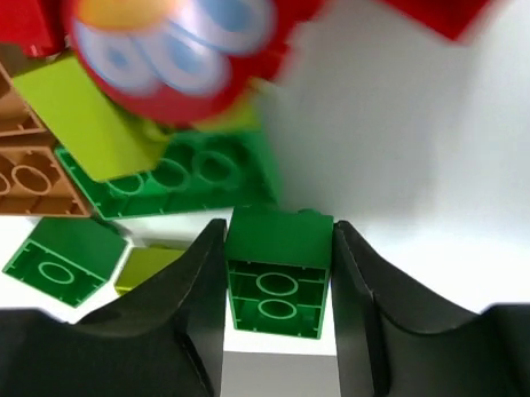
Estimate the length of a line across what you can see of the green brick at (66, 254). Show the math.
Real size ≈ 3.0 cm
Edge pixels: (29, 236), (110, 277)
Size in the image = √((110 − 29)² + (277 − 236)²) = 91 px
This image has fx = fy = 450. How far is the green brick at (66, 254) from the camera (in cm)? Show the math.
Depth = focal length × real size ÷ size in the image = 450 × 3.0 ÷ 91 = 14.8 cm
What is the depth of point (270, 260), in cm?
13.5
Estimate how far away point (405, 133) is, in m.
0.13
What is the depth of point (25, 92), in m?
0.10
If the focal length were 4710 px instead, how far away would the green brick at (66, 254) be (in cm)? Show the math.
Depth = focal length × real size ÷ size in the image = 4710 × 3.0 ÷ 91 = 155.3 cm
